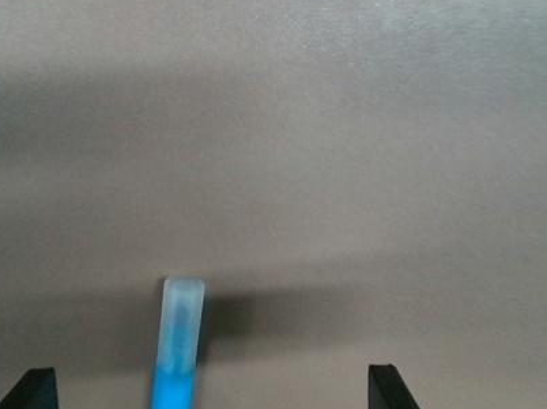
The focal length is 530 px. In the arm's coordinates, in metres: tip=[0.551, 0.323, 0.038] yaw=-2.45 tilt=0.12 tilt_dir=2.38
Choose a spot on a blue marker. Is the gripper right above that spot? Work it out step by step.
Blue marker: pixel (183, 294)
Where the gripper would land: (217, 313)
Gap right in the image ≈ -0.012 m
Gap up in the image ≈ 0.010 m
Image right, in the arm's axes = (cos(yaw), sin(yaw)) = (cos(-2.45), sin(-2.45)) = (-0.770, -0.638)
Image up, in the arm's axes = (-sin(yaw), cos(yaw)) = (0.638, -0.770)
Move = gap right × image right + gap up × image up = -0.012 × (-0.770, -0.638) + 0.010 × (0.638, -0.770) = (0.016, 0.000) m
New position = tip + move = (0.551, 0.323) + (0.016, 0.000) = (0.567, 0.323) m
Length of the move = √(0.016² + 0.000²) = 0.016 m
Lined up (within 0.02 m)? 0.016 < 0.02, so yes
